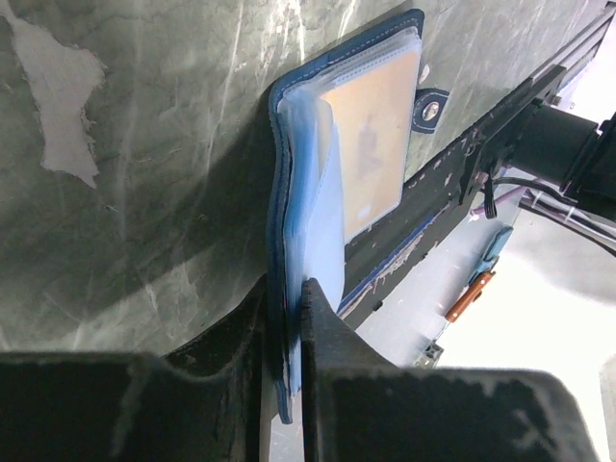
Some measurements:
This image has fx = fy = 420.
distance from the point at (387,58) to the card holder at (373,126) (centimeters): 3
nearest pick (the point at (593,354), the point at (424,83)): point at (424,83)
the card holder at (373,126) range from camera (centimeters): 19
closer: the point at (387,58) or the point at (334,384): point at (334,384)
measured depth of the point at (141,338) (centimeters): 15
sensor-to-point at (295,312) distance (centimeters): 13
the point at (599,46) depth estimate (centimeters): 56
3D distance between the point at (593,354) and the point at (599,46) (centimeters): 59
